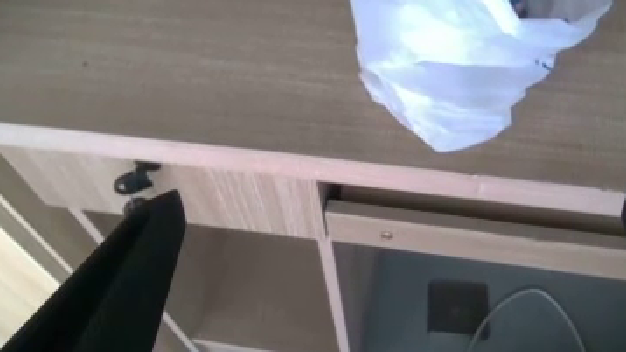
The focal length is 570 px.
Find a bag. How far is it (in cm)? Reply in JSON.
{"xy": [455, 56], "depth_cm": 33.4}
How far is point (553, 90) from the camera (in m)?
0.43
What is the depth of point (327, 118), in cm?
42.4
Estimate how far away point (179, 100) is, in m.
0.44
